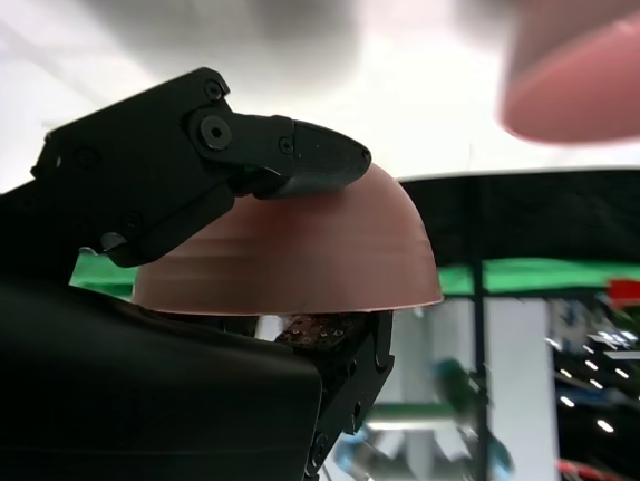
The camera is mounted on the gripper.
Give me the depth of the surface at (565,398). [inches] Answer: approximately 176.9 inches
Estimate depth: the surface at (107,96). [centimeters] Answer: approximately 31.8 centimeters
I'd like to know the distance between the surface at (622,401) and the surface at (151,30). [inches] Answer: approximately 214.4 inches
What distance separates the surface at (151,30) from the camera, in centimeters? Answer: approximately 24.1 centimeters
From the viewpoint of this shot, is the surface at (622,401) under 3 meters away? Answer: no
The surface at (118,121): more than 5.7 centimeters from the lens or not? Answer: yes
